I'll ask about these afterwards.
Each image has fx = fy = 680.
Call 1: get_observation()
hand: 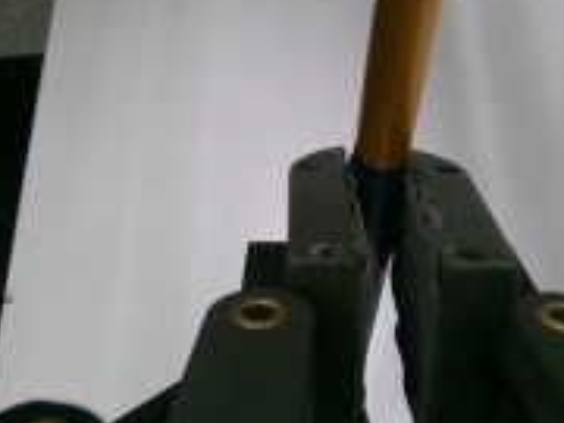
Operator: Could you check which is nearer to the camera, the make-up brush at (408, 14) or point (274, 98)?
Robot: make-up brush at (408, 14)
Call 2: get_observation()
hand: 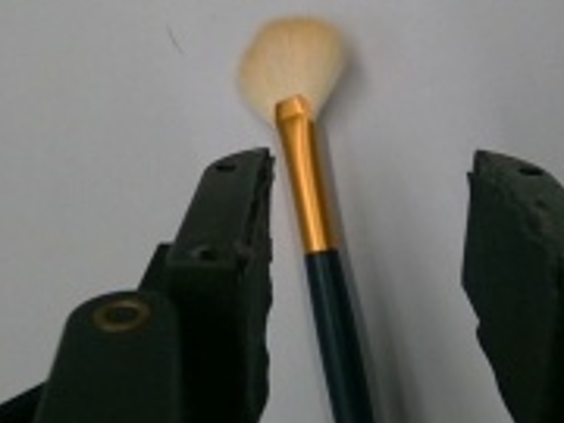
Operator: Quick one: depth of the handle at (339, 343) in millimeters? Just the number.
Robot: 137
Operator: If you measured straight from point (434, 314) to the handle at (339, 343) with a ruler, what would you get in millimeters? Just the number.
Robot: 21
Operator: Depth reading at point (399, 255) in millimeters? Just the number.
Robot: 145
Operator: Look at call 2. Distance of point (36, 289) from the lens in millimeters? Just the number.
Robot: 152
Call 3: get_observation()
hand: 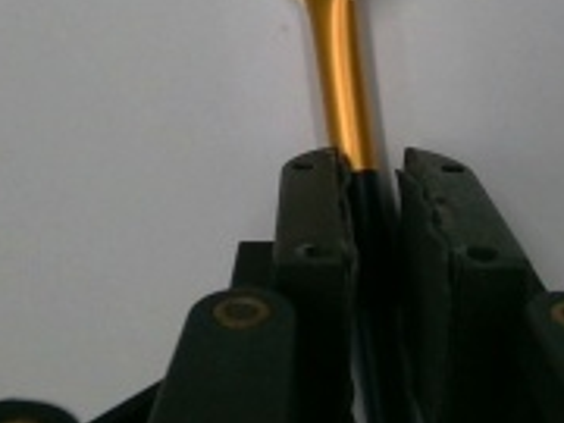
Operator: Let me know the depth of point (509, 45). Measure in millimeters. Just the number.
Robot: 111
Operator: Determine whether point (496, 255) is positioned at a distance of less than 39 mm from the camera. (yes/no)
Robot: no
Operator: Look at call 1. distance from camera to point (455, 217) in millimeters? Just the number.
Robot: 79
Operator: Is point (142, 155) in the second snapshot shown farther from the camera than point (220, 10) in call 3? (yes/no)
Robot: yes
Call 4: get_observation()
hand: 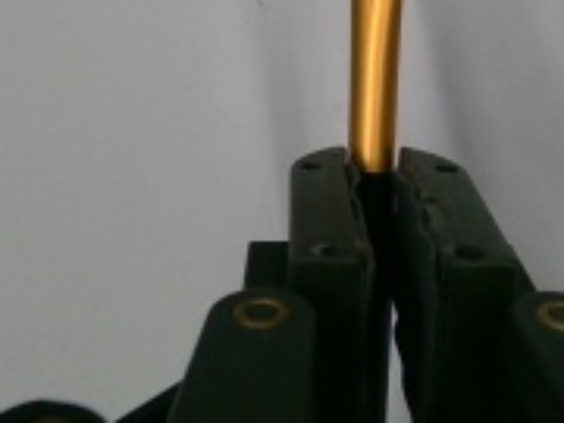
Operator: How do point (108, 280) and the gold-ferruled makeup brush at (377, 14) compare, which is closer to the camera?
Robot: gold-ferruled makeup brush at (377, 14)
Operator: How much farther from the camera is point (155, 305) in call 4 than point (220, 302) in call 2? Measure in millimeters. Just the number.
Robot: 72
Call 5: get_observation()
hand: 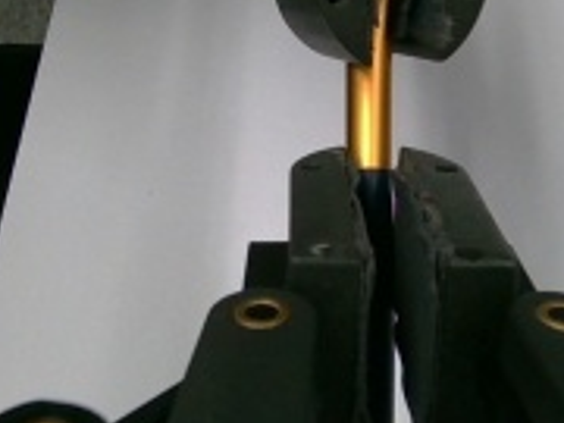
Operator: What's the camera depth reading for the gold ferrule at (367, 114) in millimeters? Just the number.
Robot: 93
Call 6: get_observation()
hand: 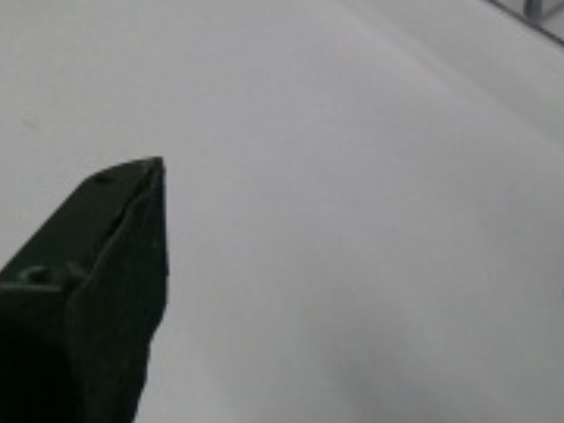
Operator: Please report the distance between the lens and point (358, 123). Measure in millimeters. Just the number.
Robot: 217
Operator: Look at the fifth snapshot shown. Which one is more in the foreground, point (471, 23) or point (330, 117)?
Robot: point (471, 23)
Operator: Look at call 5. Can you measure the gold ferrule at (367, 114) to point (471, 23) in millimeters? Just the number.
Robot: 21
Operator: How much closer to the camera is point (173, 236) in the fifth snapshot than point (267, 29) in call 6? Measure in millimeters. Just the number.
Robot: 41
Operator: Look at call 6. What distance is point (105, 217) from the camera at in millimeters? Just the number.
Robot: 82
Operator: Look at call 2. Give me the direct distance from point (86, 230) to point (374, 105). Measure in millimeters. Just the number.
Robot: 71
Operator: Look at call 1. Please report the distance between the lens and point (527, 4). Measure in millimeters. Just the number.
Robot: 257
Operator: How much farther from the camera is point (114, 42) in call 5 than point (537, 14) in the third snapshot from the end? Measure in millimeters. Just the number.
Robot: 95
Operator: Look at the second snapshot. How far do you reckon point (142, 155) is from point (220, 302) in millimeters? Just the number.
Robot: 91
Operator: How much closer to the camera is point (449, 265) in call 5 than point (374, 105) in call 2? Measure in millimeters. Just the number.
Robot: 81
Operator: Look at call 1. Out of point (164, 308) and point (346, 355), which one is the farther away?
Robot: point (164, 308)
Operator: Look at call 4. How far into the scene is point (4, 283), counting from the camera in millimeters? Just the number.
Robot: 151
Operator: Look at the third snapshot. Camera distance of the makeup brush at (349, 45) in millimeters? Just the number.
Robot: 109
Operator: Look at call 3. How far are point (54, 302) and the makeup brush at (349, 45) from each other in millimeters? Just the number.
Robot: 64
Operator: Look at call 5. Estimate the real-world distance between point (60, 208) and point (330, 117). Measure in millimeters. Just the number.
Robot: 92
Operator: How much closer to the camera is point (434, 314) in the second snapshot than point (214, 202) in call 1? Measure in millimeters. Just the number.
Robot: 94
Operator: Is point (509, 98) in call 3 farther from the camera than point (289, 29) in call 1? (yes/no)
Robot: no
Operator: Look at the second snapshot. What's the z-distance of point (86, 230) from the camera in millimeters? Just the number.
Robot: 154
